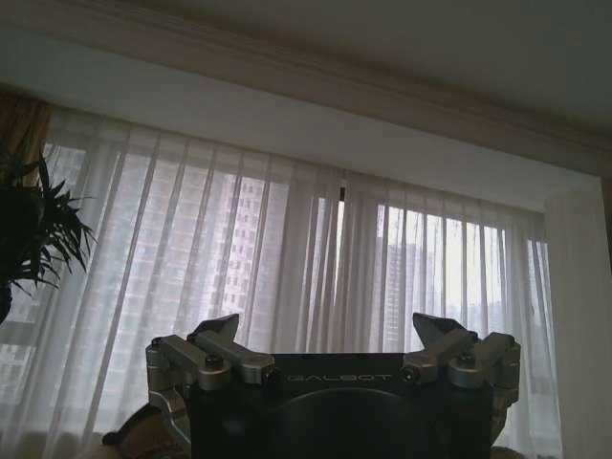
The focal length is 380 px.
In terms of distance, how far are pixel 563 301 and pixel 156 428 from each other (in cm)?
233.8

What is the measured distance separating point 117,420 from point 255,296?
993 mm

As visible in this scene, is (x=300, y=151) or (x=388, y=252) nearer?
(x=300, y=151)

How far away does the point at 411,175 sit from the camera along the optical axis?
98.81 inches

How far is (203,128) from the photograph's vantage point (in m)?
2.223

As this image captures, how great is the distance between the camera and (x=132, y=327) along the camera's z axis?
2149 millimetres

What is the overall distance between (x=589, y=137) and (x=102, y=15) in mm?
2600

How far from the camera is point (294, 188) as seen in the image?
2.616 meters

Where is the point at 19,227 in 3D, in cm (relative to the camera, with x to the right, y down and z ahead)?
(-109.6, -2.2, 142.9)

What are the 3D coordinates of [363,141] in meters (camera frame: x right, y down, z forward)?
(0.317, -0.517, 2.121)

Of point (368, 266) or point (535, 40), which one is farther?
point (368, 266)

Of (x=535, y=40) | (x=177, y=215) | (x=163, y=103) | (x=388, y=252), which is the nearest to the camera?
(x=535, y=40)

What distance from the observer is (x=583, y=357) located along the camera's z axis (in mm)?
2110

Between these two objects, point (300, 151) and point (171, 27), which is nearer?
point (171, 27)

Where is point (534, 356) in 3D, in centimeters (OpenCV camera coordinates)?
(170.5, 92.8, 281.6)

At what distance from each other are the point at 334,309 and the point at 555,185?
159.3cm

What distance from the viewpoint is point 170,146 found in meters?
2.451

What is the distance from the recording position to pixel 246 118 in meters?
2.035

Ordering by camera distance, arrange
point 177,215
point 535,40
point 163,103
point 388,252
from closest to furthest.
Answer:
point 535,40
point 163,103
point 177,215
point 388,252

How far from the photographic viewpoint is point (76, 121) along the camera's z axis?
2.304 meters

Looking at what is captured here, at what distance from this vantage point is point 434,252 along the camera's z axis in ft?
9.207

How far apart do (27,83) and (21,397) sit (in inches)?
64.43

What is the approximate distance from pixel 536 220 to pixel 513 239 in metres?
0.291
